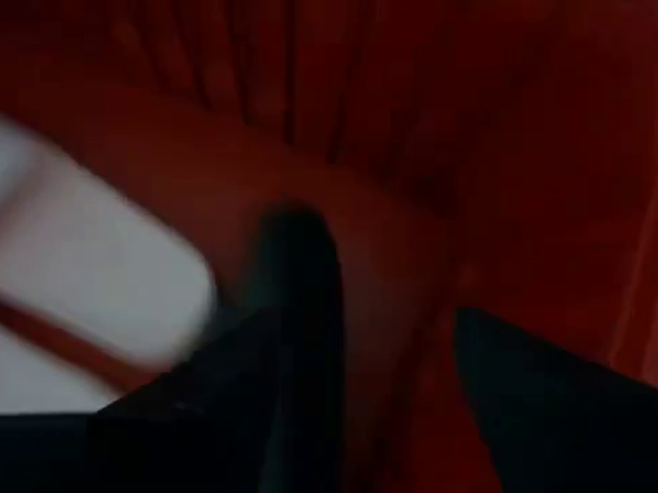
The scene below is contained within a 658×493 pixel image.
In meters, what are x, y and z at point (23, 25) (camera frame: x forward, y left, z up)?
(0.299, 0.207, 0.150)

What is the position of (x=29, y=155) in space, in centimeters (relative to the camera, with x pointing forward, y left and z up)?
(25.0, 17.0, 5.2)

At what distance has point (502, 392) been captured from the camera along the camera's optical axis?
0.270 ft

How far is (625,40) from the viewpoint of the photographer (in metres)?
0.131

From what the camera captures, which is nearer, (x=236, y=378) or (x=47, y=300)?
(x=236, y=378)

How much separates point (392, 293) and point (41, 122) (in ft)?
0.826

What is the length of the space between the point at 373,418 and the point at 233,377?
202 mm

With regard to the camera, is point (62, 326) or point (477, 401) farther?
point (62, 326)

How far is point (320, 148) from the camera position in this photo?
0.281 meters

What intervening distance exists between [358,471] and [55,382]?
6.86 inches

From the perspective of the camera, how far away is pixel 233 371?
0.227ft

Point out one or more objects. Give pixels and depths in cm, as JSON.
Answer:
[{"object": "pink slide", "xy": [10, 260], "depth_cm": 24.8}]

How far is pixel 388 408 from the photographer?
252mm

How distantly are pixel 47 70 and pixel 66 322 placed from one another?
17.5 centimetres

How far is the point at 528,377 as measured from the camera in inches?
2.89

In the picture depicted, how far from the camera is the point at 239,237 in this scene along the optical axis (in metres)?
0.279

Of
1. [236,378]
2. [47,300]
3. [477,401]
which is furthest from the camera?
[47,300]

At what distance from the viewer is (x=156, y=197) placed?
0.282 m
